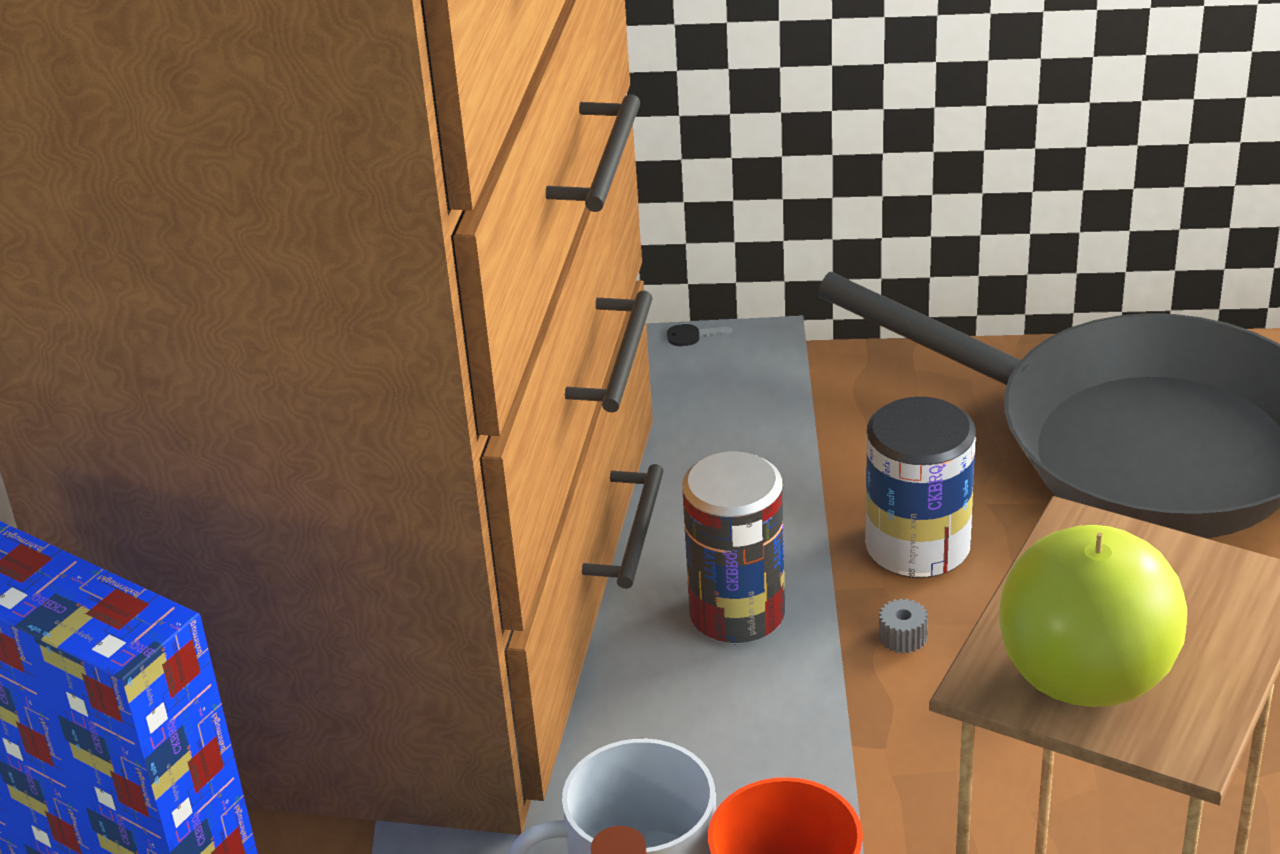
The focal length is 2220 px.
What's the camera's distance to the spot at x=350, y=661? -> 1.32 m
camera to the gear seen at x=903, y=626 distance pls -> 1.49 m
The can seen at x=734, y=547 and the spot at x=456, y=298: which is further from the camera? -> the can seen at x=734, y=547
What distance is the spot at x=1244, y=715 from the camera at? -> 1.00 m
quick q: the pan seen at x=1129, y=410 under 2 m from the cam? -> yes
